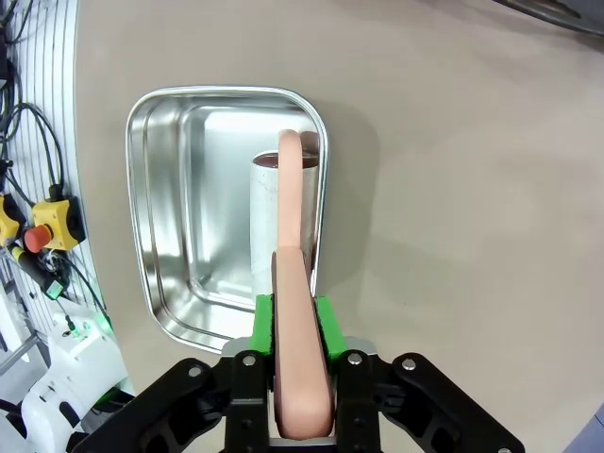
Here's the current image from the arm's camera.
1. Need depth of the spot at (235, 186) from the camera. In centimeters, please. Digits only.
24.7
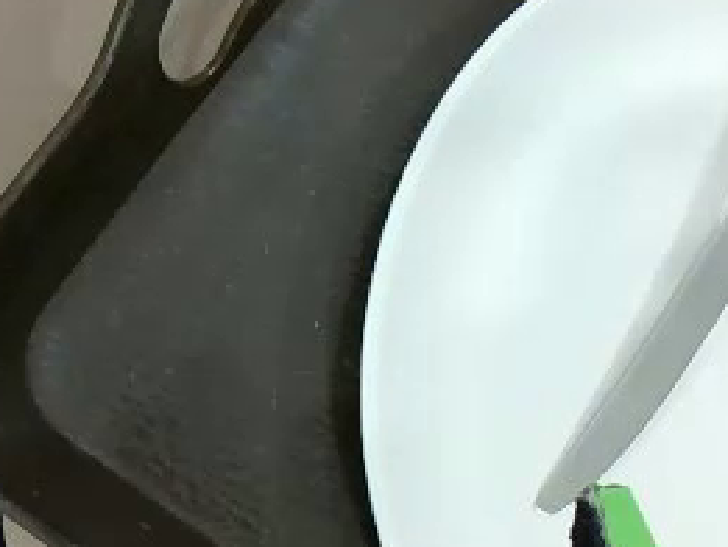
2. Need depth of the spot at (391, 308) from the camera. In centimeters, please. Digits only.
23.3
